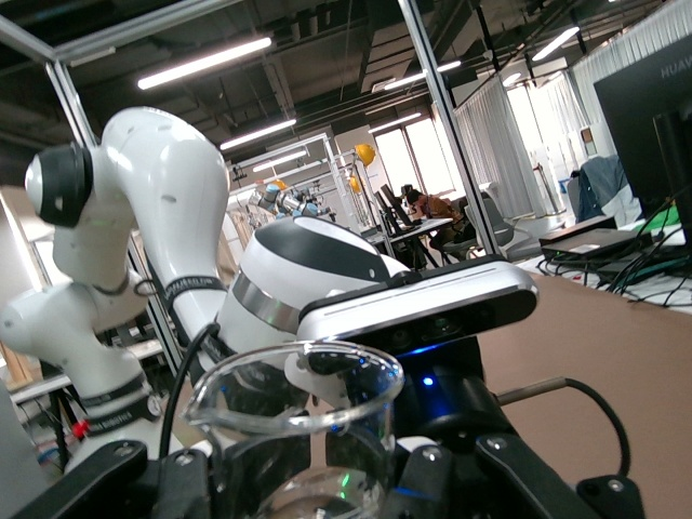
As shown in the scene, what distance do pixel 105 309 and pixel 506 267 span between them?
727 mm

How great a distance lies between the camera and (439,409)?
0.666 ft

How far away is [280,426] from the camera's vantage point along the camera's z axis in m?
0.10

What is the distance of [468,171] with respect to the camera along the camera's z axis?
1.39 m

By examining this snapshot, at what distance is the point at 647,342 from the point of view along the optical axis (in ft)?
2.10

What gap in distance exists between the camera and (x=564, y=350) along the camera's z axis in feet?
2.33

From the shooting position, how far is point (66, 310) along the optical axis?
68.1 centimetres

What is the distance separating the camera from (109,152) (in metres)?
0.45

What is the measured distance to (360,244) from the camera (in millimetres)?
302

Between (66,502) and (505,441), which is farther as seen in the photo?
(505,441)

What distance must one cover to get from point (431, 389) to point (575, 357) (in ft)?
1.87

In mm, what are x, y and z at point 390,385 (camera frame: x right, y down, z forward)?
(12, 36, 120)

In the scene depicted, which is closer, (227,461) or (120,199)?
(227,461)

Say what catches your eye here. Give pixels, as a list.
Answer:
- beaker (297, 422)

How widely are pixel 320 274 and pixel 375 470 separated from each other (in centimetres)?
18.3

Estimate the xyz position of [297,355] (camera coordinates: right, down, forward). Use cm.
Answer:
(-1.7, 3.2, 14.4)

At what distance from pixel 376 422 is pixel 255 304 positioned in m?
0.20

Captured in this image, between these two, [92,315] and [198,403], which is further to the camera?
[92,315]
